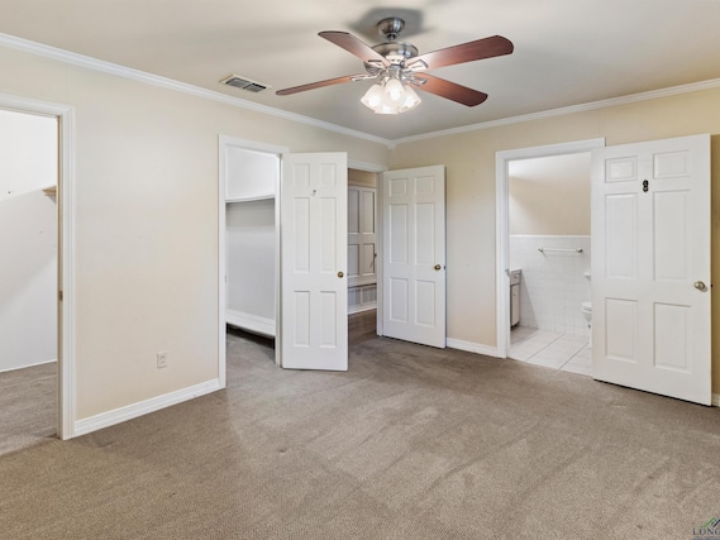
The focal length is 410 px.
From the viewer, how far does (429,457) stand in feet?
7.83

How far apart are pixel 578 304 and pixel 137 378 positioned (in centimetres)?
501

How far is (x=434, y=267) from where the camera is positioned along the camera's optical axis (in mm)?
4659

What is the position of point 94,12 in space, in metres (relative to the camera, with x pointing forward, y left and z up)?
(2.05, 1.37, 1.33)

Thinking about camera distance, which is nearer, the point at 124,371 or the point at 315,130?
the point at 124,371

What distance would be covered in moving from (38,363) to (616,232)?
5.49 metres

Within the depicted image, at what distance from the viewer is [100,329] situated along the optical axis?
270cm

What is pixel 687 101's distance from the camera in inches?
128

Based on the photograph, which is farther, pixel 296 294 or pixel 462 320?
pixel 462 320

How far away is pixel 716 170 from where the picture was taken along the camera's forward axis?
3160 mm

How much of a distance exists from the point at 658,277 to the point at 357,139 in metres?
3.16

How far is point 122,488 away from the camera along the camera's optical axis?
2.04 m

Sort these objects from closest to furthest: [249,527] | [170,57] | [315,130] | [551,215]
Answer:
1. [249,527]
2. [170,57]
3. [315,130]
4. [551,215]

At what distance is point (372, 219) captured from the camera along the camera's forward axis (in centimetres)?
709

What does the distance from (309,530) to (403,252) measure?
349 cm

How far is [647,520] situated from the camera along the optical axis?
74.5 inches

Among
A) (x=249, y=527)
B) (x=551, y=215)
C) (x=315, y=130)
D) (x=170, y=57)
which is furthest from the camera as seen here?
(x=551, y=215)

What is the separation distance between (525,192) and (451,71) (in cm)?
331

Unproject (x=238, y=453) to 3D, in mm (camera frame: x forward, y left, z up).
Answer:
(2389, 724, -1090)

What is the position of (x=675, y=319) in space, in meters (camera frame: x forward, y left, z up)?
(3.27, -2.46, -0.39)

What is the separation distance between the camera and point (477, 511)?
194cm

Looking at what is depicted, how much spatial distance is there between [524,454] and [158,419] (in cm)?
243

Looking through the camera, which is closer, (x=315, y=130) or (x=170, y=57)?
(x=170, y=57)
